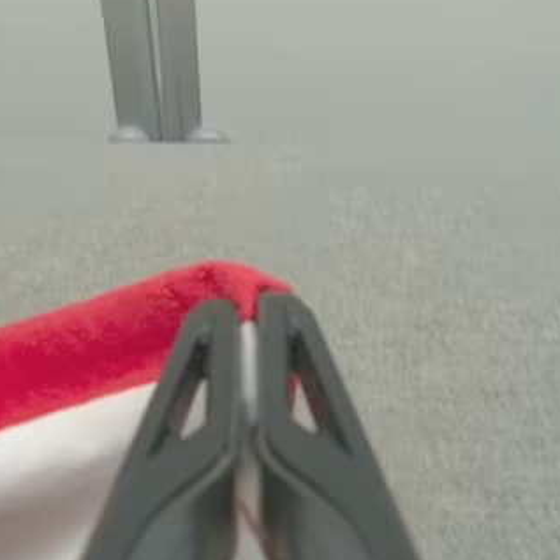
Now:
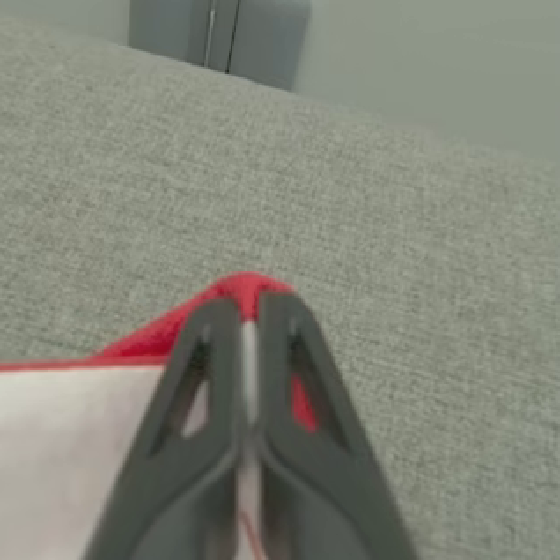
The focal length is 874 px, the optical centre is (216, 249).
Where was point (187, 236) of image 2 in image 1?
[177, 173]
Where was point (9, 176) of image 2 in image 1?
[92, 170]
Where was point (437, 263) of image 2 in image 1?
[293, 163]
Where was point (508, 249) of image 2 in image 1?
[326, 155]
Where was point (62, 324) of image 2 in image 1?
[133, 202]
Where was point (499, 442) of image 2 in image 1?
[324, 203]
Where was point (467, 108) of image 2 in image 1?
[354, 181]
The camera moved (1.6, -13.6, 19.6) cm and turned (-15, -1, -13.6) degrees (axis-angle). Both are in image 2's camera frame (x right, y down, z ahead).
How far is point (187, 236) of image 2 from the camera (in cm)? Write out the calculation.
Same point in image 1: (177, 173)
Lens distortion: small
With the camera's turn undone = (177, 173) rotated by (15, 1, 13.6) degrees = (239, -72)
Disparity in y = -72 − 236 = -308 px
Pixels from centre = -72 − 249 = -321 px
Depth = (focal length × move down − pixels from centre × move ahead) / disparity = (874 × (-13.6) − (-321) × 19.6) / (-308) = (-11886.4 − (-6291.6)) / (-308) = -5594.8 / (-308) = 18.2 cm
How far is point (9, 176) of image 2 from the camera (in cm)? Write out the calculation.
Same point in image 1: (92, 170)
Lens distortion: small
With the camera's turn undone = (92, 170) rotated by (15, 1, 13.6) degrees = (152, -97)
Disparity in y = -97 − 176 = -273 px
Pixels from centre = -97 − 249 = -346 px
Depth = (focal length × move down − pixels from centre × move ahead) / disparity = (874 × (-13.6) − (-346) × 19.6) / (-273) = (-11886.4 − (-6781.6)) / (-273) = -5104.8 / (-273) = 18.7 cm
